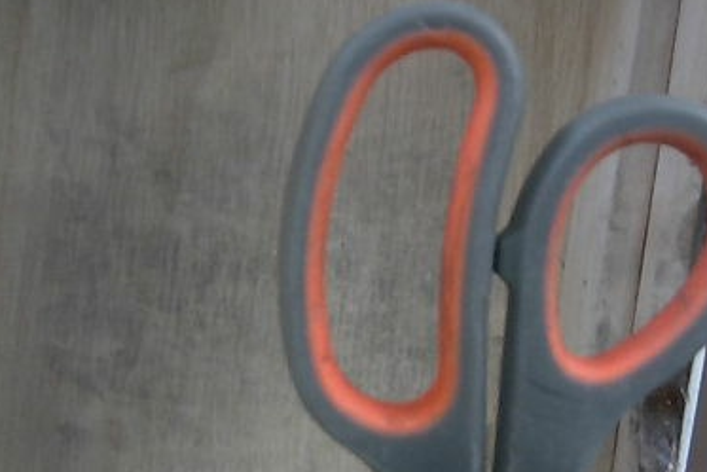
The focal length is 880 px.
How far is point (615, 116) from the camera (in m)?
0.137
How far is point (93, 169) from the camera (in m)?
0.239
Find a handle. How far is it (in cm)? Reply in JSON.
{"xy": [423, 444], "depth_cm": 14.0}
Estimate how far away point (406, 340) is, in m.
0.249
